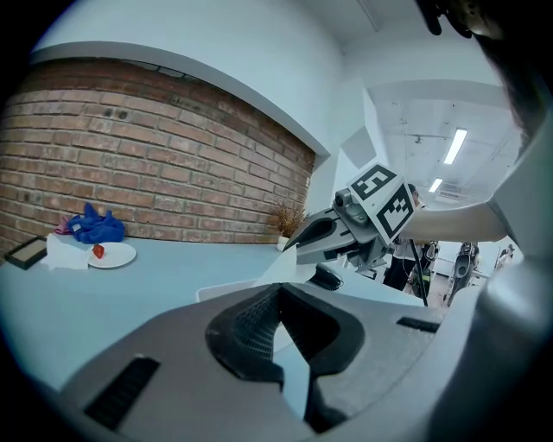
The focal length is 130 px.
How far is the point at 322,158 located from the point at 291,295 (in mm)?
970

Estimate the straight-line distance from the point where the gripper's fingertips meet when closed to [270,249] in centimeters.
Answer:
60.1

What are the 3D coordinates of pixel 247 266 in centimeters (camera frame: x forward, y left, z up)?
(43.7, 10.7, -16.2)

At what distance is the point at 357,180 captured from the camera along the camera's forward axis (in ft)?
0.563

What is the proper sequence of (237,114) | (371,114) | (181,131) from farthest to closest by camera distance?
1. (371,114)
2. (237,114)
3. (181,131)

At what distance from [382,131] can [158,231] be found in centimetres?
351.2

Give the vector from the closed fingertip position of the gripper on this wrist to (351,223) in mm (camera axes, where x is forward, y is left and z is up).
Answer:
(55, -92, 49)

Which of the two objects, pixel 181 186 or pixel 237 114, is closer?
pixel 181 186

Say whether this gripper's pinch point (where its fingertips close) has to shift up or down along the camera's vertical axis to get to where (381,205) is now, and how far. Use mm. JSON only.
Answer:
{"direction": "up", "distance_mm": 70}

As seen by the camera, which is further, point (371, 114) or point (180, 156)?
point (371, 114)

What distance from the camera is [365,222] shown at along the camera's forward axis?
145mm

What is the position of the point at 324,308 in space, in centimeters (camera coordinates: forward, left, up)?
(6.0, -2.5, -4.7)

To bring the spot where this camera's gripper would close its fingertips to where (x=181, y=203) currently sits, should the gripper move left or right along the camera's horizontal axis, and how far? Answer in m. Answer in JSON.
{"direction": "left", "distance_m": 0.390}

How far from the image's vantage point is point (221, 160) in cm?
51.6

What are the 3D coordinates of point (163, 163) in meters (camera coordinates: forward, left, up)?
(0.373, 0.427, 0.213)

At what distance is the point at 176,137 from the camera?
1.240ft

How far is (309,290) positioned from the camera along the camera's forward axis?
0.293 feet

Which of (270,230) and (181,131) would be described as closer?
(181,131)

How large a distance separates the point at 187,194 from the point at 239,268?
35.9cm

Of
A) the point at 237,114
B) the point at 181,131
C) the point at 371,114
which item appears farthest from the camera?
the point at 371,114

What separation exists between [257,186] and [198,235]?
37.1 centimetres

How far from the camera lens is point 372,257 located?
0.495 ft

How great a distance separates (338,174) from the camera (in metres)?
0.803

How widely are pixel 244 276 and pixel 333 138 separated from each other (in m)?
0.990

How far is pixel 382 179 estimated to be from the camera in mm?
132

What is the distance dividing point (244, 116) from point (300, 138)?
351mm

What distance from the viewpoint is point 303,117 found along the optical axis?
0.589 m
